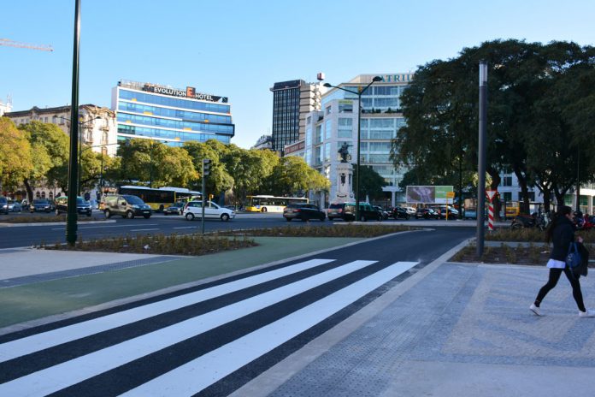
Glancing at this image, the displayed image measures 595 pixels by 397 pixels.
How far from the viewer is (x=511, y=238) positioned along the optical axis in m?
20.7

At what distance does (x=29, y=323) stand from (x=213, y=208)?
1426 inches

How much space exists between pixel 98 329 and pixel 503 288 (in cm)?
660

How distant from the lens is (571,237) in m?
7.06

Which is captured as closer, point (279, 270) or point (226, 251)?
point (279, 270)

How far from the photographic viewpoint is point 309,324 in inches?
255

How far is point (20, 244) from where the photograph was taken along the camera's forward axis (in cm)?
1689

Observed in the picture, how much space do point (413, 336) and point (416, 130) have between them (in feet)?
106

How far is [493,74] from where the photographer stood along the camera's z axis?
35.2 m

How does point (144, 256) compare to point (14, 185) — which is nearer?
point (144, 256)

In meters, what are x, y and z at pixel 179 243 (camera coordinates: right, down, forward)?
(-3.35, 1.28, 15.19)

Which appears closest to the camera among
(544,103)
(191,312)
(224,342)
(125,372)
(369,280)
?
(125,372)

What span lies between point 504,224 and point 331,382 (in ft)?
129

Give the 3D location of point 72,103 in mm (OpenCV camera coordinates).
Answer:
(-6495, -2724, 15352)

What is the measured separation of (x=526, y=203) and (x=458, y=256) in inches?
1178

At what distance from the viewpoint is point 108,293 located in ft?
27.2

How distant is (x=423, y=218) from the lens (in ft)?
215

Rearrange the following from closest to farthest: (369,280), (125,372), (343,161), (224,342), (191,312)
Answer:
(125,372)
(224,342)
(191,312)
(369,280)
(343,161)

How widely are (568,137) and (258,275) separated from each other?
28.7 meters

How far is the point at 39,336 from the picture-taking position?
575 cm

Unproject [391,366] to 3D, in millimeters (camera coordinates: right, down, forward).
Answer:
(842, 1511, 4789)

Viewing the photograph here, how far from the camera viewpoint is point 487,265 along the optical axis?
1245 cm

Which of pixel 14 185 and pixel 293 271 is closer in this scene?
pixel 293 271
